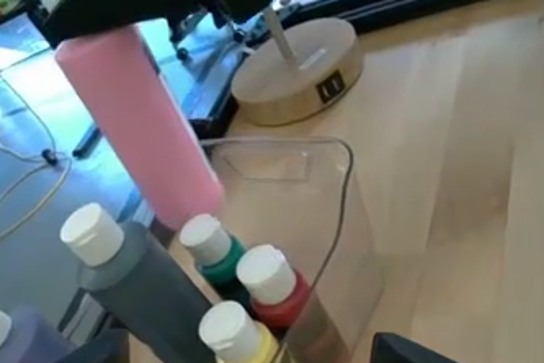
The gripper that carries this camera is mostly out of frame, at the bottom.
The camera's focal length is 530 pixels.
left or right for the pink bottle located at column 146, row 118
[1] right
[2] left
2
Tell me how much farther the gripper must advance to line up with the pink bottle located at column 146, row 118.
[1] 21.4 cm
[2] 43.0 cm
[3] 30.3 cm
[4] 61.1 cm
1
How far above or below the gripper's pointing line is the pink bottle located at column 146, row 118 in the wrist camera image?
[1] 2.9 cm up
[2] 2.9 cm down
1
